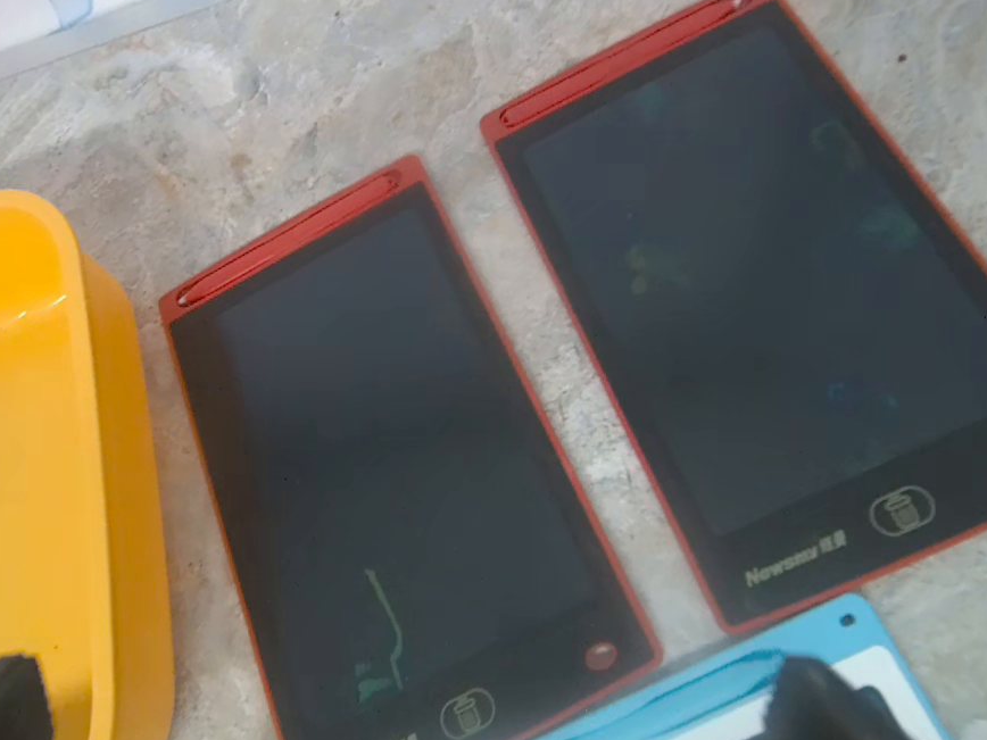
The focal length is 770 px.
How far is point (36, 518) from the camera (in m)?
0.347
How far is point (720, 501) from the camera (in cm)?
27.8
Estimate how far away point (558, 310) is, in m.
0.321
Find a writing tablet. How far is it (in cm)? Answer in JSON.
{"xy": [429, 579], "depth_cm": 29.5}
